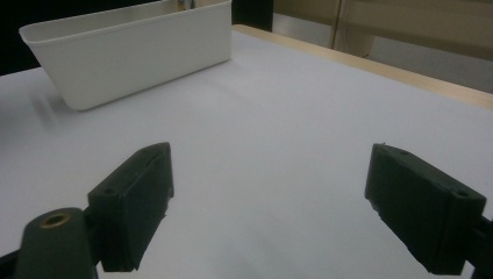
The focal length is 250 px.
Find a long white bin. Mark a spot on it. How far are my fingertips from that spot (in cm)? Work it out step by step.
Where the fingertips would meet: pixel (265, 158), depth ≈ 11.2 cm
Long white bin: pixel (112, 52), depth ≈ 32.3 cm
Ahead = object depth - fingertip depth = 32.3 - 11.2 = 21.1 cm
Right of the fingertips ≈ -18.1 cm
Down from the fingertips ≈ -12.1 cm
Distance = sqrt(ahead^2 + right^2 + down^2) = sqrt(21.1^2 + (-18.1)^2 + (-12.1)^2) = 30.3 cm
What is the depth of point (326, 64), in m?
0.42
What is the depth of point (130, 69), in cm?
34.8
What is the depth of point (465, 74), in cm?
177.1
